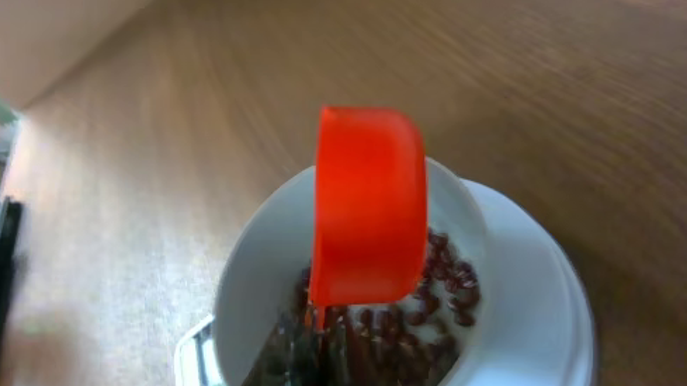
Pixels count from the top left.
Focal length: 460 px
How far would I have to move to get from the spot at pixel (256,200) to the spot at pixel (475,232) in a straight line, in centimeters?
22.0 centimeters
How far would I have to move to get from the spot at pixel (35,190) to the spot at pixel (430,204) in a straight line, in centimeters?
58.9 centimeters
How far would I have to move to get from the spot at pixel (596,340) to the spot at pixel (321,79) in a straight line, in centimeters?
29.6 centimeters
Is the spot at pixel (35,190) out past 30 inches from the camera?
no
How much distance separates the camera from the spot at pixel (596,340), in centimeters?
20.4 centimeters
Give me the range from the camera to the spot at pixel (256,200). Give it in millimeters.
363 millimeters
